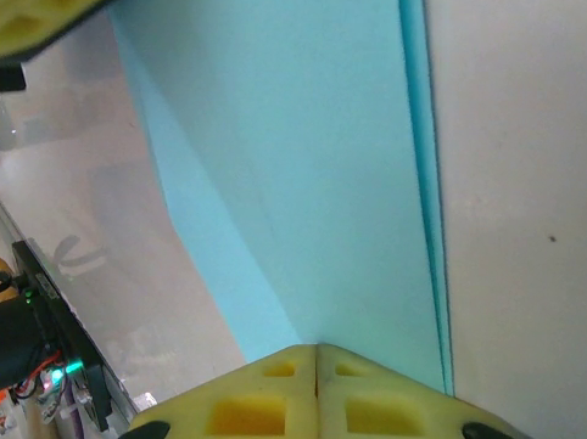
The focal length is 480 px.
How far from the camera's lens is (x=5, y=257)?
0.591 m

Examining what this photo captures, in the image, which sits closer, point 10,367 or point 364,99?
point 364,99

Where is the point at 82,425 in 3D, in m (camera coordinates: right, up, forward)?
(-0.173, -0.168, 0.403)

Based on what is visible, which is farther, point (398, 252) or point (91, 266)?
point (91, 266)

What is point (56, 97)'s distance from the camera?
20.3 cm

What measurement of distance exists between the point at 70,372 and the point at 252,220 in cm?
32.4

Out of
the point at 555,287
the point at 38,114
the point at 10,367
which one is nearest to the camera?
the point at 555,287

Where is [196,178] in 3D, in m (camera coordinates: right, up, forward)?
(-0.024, 0.010, 0.119)

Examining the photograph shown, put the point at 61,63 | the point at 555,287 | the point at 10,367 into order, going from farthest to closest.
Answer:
the point at 10,367
the point at 61,63
the point at 555,287

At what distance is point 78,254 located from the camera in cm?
26.7

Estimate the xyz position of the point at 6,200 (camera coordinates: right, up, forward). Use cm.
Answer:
(-27.1, 1.9, 45.9)

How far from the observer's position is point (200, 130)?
0.360 feet

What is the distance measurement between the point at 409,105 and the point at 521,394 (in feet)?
0.133

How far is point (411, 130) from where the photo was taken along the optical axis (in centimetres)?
6.2

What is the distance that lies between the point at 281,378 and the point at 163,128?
7.6 centimetres

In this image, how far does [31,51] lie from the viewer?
10.9 centimetres

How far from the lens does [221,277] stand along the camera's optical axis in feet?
0.414

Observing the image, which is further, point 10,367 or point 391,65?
point 10,367

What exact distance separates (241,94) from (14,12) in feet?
0.148

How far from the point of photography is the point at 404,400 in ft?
0.235

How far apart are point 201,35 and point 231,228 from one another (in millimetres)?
43

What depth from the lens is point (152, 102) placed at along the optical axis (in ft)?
0.412

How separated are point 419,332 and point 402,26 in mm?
45
